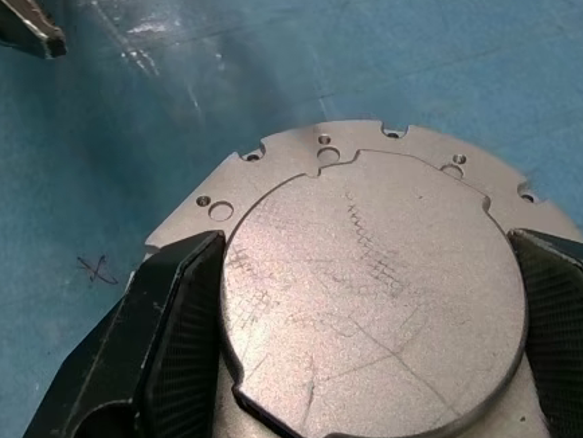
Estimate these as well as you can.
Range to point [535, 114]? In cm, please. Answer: 16.6 cm
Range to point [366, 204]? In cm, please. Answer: 10.1 cm
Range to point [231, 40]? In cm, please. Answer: 18.2 cm
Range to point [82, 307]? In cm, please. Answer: 13.7 cm
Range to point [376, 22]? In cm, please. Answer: 18.7 cm
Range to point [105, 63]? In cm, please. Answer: 17.7 cm
